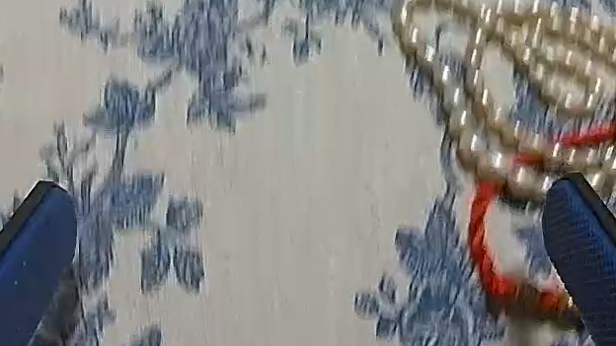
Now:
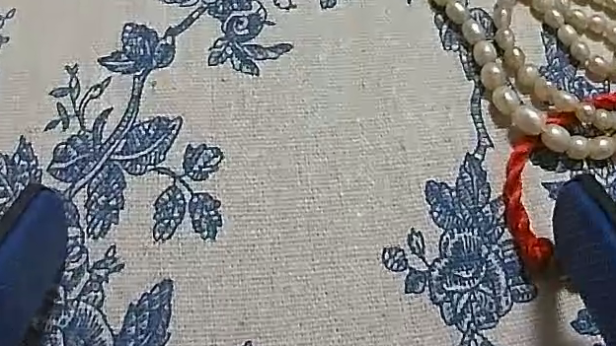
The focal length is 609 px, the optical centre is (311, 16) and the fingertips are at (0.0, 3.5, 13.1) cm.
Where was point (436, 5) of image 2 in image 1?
[407, 51]
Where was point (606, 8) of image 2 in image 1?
[578, 44]
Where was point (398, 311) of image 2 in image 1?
out of view
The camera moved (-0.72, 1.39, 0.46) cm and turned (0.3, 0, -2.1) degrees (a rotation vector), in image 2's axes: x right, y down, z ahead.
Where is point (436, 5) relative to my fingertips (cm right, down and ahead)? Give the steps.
Same point in image 1: (407, 51)
Lens distortion: small
With the camera's turn undone = (407, 51) rotated by (-0.3, 0, 2.1) degrees = (406, 58)
Shift in y = 58 − 5 = 53 px
Pixels from centre = 58 − 16 = 42 px
Depth = (focal length × move down − pixels from centre × move ahead) / shift = (609 × 1.39 − 42 × 0.46) / 53 = (846.51 − 19.32) / 53 = 827.19 / 53 = 15.6 cm
Right of the camera = (x − centre x) × depth / focal length = (436 − 311) × 15.6 / 609 = 3.2 cm
Down from the camera = (y − centre y) × depth / focal length = (5 − 16) × 15.6 / 609 = -0.3 cm
Offset = (right, down, depth) − fingertips = (3.2, -0.3, 15.6) − (0.0, 3.5, 13.1) = (3.2, -3.8, 2.5) cm
Between the fingers? no
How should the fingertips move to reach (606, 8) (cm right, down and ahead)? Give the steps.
Same point in image 1: (578, 44)
Lens distortion: too large to triangulate
Depth by eye ≈ 15.8 cm
Right of the camera ≈ 8.4 cm
Down from the camera ≈ -0.2 cm
Offset = (right, down, depth) − fingertips = (8.4, -0.2, 15.8) − (0.0, 3.5, 13.1) = (8.4, -3.7, 2.7) cm
Between the fingers? no
